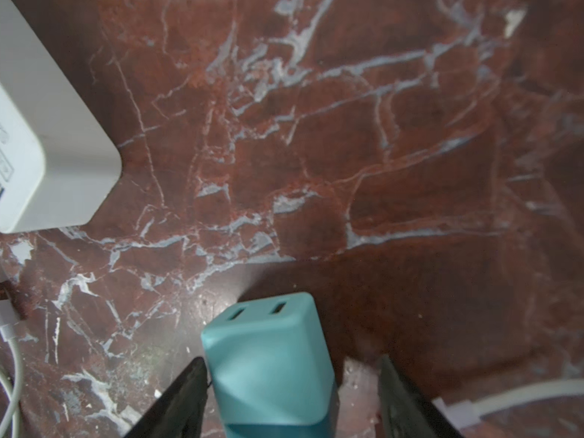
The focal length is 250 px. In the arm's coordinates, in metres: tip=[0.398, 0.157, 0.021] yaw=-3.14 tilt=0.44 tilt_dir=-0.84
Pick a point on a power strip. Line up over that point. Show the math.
Power strip: pixel (32, 154)
Spot straight below the gripper: (292, 367)
Error right in the image ≈ -0.095 m
Error up in the image ≈ 0.073 m
Image right, in the arm's axes = (cos(yaw), sin(yaw)) = (cos(-3.14), sin(-3.14)) = (-1.000, -0.002)
Image up, in the arm's axes = (-sin(yaw), cos(yaw)) = (0.002, -1.000)
Move = error right · image right + error up · image up = -0.095 · (-1.000, -0.002) + 0.073 · (0.002, -1.000) = (0.095, -0.073) m
Target = tip + move = (0.398, 0.157) + (0.095, -0.073) = (0.493, 0.084) m
Length of the move = √(0.095² + (-0.073)²) = 0.120 m
Lined up to begin with (within 0.02 m)? 0.120 ≥ 0.02, so no
